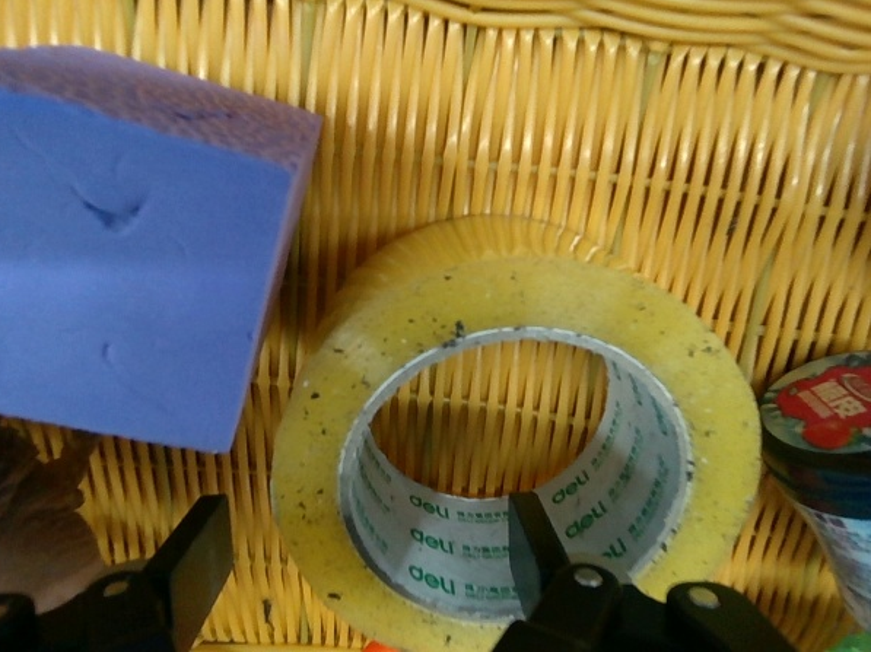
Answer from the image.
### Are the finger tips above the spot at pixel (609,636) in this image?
Yes.

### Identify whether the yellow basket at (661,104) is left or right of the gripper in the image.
In this image, the yellow basket at (661,104) sits on the gripper's right.

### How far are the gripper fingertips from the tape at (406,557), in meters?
Straight-line range from the fingertips to the tape at (406,557): 0.017 meters.

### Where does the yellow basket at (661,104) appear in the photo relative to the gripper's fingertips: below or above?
The yellow basket at (661,104) appears above the gripper's fingertips in the photo.

